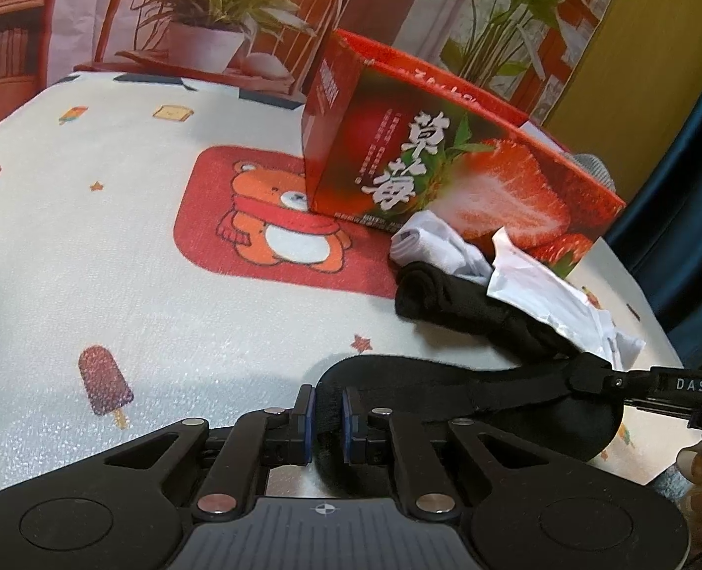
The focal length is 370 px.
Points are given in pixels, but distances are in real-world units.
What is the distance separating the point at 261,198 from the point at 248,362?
0.15 meters

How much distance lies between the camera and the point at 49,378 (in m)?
0.12

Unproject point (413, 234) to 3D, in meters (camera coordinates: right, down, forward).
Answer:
(0.043, -0.035, 0.256)

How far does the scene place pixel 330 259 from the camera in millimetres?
262

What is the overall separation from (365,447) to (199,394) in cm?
9.6

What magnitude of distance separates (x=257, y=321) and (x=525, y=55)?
76.8 centimetres

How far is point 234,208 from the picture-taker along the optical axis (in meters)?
0.26

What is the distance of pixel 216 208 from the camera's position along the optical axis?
0.26 m

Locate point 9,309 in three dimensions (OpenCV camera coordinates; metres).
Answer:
(-0.181, 0.010, 0.134)

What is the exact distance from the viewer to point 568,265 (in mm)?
369

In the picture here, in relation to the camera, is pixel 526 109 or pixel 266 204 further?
pixel 526 109

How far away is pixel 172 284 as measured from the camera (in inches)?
7.64

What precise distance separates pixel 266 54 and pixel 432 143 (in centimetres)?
48.7

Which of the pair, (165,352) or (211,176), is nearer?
(165,352)

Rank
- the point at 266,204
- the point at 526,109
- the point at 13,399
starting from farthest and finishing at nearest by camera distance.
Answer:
the point at 526,109
the point at 266,204
the point at 13,399

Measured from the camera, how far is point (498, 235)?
1.052 ft

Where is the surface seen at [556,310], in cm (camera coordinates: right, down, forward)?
(16.3, 1.8, 26.1)

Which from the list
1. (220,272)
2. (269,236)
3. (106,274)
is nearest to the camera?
(106,274)

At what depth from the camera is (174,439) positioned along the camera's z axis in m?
0.08

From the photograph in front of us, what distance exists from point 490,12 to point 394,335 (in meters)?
0.69

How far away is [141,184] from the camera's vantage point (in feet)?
0.80

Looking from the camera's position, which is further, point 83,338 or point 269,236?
point 269,236

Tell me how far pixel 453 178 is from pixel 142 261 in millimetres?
233
